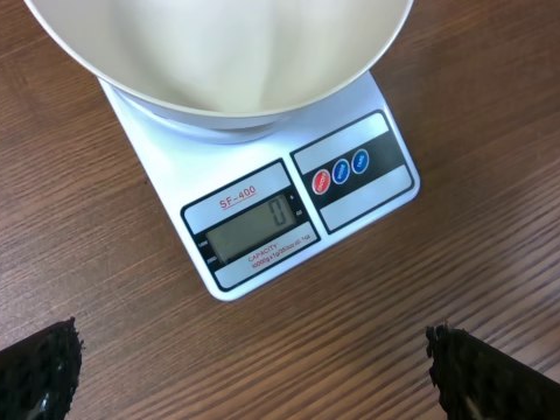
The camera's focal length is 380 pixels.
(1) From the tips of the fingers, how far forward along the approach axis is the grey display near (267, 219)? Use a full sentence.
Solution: The remaining forward travel before the fingers are even with the grey display near (267, 219) is 12.9 centimetres.
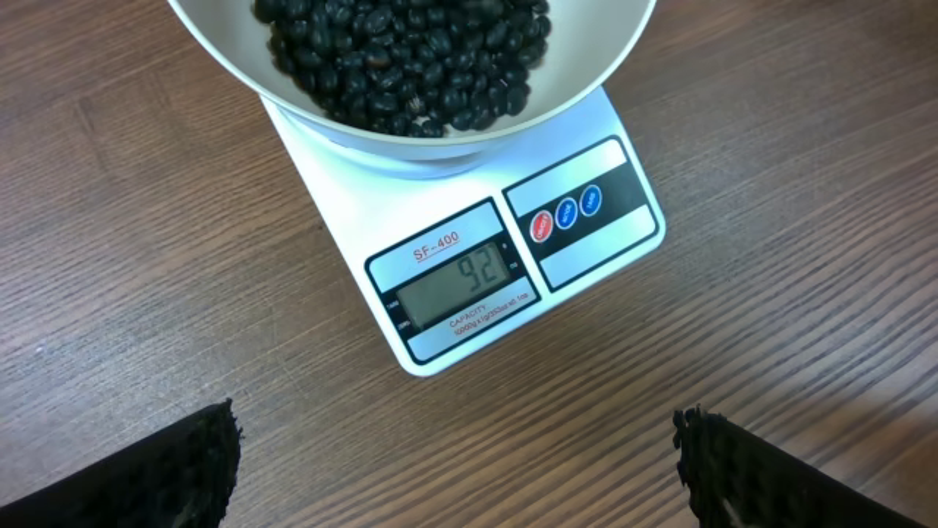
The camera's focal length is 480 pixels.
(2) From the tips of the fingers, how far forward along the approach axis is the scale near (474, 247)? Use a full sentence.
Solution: The remaining forward travel before the fingers are even with the scale near (474, 247) is 13.5 centimetres.
